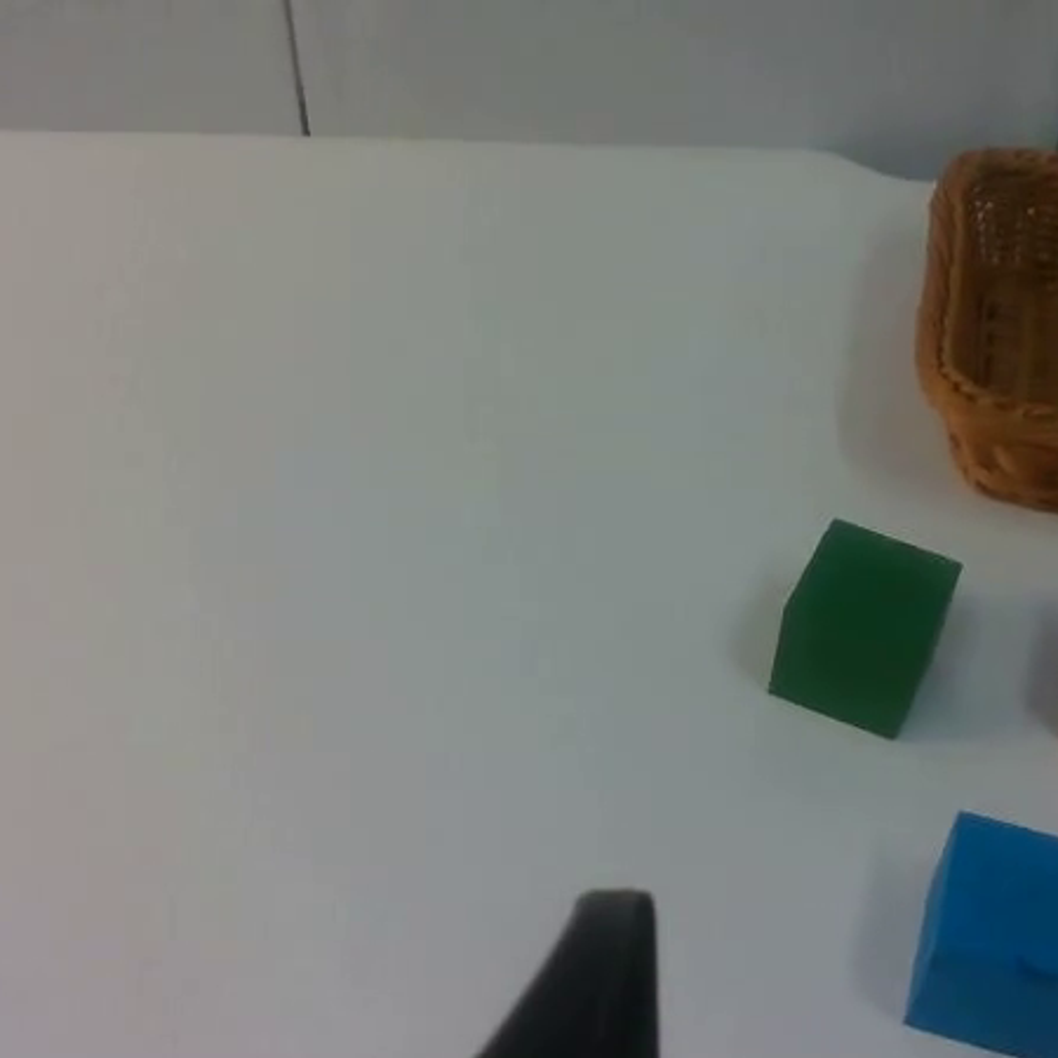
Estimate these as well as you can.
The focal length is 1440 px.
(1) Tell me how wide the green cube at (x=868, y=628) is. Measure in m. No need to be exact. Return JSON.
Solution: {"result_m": 0.05}
